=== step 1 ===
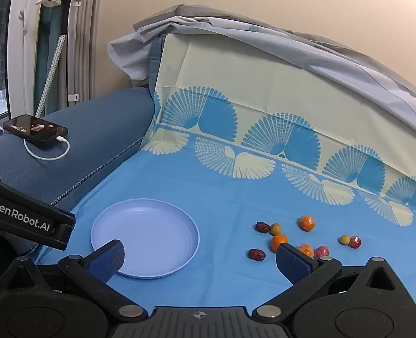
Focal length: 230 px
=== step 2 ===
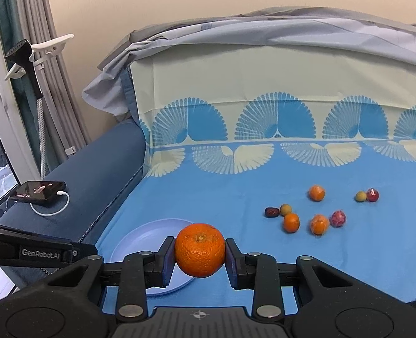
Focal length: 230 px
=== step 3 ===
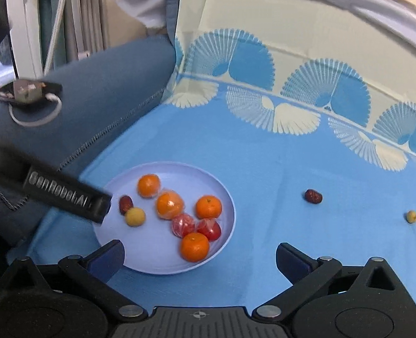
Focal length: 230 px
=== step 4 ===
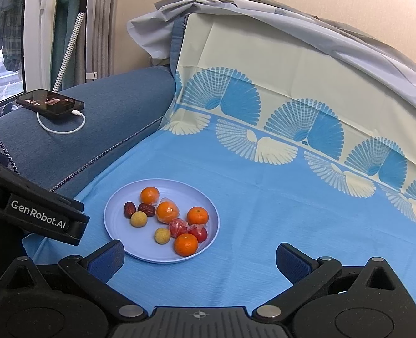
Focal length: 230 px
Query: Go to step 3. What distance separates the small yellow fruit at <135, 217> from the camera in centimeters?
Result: ~30.3 cm
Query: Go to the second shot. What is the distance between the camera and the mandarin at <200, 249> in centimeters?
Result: ~11.9 cm
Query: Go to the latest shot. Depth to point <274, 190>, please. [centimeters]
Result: ~54.8 cm
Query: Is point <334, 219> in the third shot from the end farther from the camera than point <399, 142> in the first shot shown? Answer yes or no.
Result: No
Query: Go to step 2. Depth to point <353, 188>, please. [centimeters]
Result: ~50.1 cm
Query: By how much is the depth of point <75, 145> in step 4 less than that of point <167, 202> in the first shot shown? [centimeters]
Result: 9.1 cm
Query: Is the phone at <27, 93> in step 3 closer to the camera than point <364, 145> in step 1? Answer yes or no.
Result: Yes
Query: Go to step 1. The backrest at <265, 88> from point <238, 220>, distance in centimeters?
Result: ~45.8 cm
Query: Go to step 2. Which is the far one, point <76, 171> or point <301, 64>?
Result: Point <301, 64>
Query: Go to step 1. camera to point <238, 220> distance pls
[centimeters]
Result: ~52.0 cm
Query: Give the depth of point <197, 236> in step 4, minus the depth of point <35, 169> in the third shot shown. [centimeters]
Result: 28.0 cm
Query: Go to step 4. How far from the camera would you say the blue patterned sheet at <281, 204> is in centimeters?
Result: ~50.8 cm
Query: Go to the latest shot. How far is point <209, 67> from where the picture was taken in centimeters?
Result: ~72.9 cm
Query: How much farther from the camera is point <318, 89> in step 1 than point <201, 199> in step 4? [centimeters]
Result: 24.5 cm
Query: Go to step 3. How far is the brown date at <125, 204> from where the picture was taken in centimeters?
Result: ~31.9 cm
